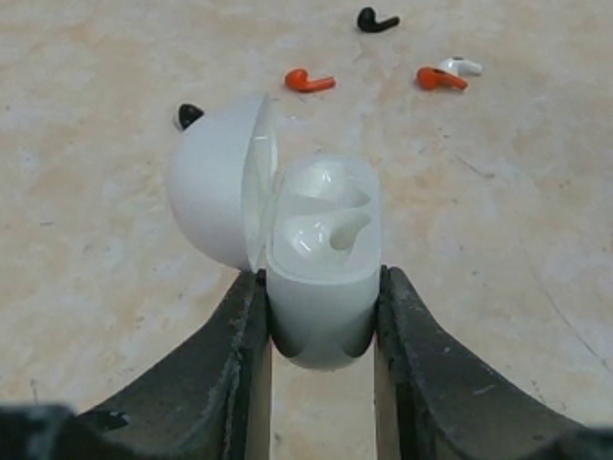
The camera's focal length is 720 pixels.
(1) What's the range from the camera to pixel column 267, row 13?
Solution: Roughly 52.3 cm.
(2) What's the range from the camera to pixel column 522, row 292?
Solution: Roughly 35.1 cm.
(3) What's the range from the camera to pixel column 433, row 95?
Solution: Roughly 45.6 cm.
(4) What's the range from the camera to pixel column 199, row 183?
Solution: Roughly 11.9 cm.
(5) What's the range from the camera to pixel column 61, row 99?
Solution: Roughly 45.4 cm.
